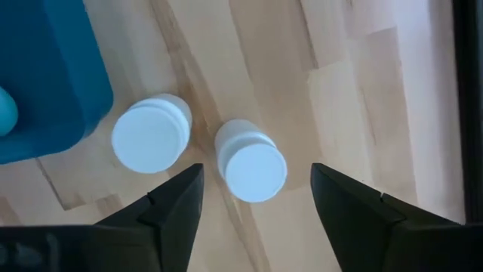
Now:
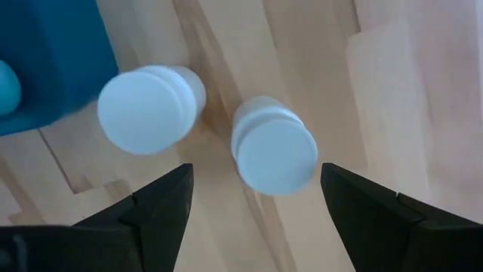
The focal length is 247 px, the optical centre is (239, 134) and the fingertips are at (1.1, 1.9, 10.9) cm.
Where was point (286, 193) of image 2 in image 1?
[263, 200]
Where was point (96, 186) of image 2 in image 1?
[88, 202]
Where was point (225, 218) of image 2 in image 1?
[208, 226]
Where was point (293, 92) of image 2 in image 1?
[265, 115]
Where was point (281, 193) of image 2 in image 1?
[259, 201]
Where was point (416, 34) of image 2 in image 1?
[360, 70]
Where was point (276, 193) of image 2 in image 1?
[257, 200]
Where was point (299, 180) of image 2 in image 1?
[273, 191]
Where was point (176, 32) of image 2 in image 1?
[166, 66]
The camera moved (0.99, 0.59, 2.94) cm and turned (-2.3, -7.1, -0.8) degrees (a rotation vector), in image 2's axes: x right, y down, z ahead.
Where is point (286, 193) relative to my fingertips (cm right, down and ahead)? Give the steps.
In image 1: (263, 200)
Lens distortion: small
Without the rotation = (263, 200) rotated by (2.3, 7.1, 0.8) degrees = (293, 191)
Shift in x = 293 - 286 = 7 px, too small to triangulate
Estimated depth ≈ 11.2 cm
Right of the camera = (x - centre x) · depth / focal length = (286 - 239) · 11.2 / 247 = 2.1 cm
Down from the camera = (y - centre y) · depth / focal length = (193 - 134) · 11.2 / 247 = 2.7 cm
Offset = (right, down, depth) - fingertips = (2.1, 2.7, 11.2) - (1.1, 1.9, 10.9) = (1.0, 0.8, 0.3) cm
If I closed now, would that point be between the fingertips? yes
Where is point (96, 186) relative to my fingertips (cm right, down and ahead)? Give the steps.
In image 1: (88, 202)
Lens distortion: small
Without the rotation = (88, 202) rotated by (2.3, 7.1, 0.8) degrees = (128, 186)
Shift in x = 128 - 96 = 32 px
Pixels from centre = 128 - 239 = -111 px
Depth = (focal length · move right - pixels from centre · move ahead) / shift = (247 · 0.99 - (-111) · 2.94) / 32 = (244.53 - (-326.34)) / 32 = 570.87 / 32 = 17.8 cm
Right of the camera ≈ -10.5 cm
Down from the camera ≈ 3.8 cm
Offset = (right, down, depth) - fingertips = (-10.5, 3.8, 17.8) - (1.1, 1.9, 10.9) = (-11.6, 1.9, 6.9) cm
If I closed now, would that point be between the fingertips? no
